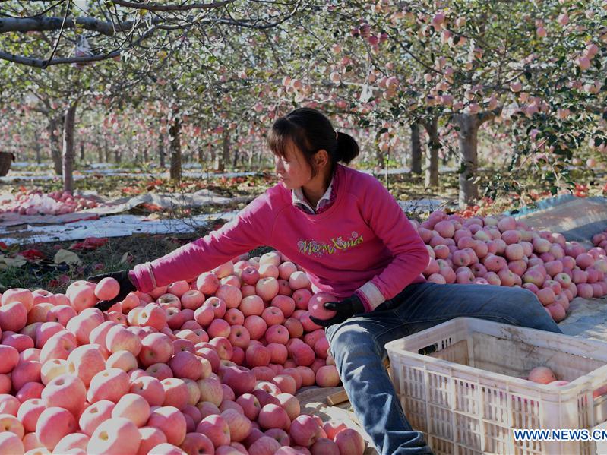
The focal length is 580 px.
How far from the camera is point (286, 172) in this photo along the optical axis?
102 inches

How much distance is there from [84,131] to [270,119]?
2554 cm

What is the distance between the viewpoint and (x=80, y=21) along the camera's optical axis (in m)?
4.85

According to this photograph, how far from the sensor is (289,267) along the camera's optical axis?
12.2 feet

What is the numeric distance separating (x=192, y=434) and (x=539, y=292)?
2994mm

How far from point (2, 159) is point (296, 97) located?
188 inches

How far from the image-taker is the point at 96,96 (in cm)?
968

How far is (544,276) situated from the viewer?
440 centimetres

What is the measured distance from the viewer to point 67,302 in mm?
2830

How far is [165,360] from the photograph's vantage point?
2.39 meters

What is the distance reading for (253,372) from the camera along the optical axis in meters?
2.72

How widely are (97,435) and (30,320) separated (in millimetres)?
1128

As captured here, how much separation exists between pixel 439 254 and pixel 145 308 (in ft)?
7.14

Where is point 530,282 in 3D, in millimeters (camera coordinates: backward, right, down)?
(-4329, 1669, 402)

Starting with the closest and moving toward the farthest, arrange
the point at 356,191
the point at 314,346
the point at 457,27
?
the point at 356,191 → the point at 314,346 → the point at 457,27

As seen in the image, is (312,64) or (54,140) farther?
(54,140)

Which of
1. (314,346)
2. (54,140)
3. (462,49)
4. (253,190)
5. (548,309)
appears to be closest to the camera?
(314,346)

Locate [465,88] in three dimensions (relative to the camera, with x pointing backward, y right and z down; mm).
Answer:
(-6519, 1795, -1543)

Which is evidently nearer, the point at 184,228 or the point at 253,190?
the point at 184,228

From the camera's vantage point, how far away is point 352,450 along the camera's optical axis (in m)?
2.37

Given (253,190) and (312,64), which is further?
(253,190)

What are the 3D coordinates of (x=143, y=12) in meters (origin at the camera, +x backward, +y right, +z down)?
(-3.87, -1.06, -1.43)

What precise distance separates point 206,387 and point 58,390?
569 mm
